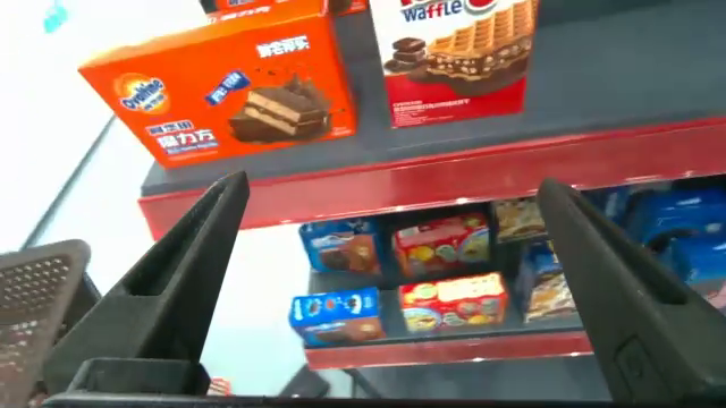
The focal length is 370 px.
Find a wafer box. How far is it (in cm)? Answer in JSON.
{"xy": [455, 43], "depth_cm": 23.0}
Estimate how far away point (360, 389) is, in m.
1.05
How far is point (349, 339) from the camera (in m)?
0.62
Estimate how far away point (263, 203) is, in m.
0.30
